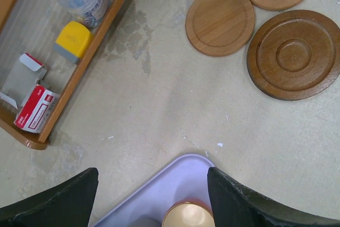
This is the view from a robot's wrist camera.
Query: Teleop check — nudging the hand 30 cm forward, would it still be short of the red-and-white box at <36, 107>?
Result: No.
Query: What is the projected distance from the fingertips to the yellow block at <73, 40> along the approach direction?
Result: 226 mm.
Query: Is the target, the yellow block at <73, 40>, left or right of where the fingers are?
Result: Left.
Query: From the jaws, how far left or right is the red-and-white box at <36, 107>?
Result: Left by 171 mm.
